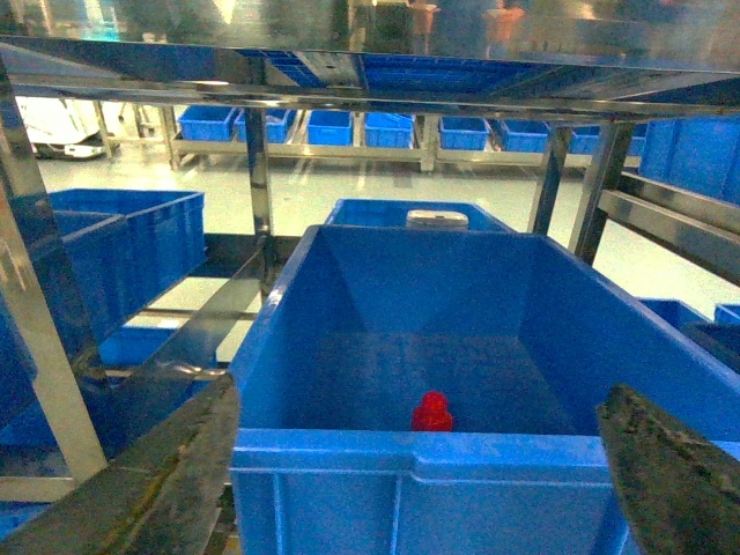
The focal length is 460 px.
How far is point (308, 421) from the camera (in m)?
0.524
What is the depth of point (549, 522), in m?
0.260
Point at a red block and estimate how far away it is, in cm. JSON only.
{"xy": [434, 411], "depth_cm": 47.0}
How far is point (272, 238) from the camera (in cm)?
111.2
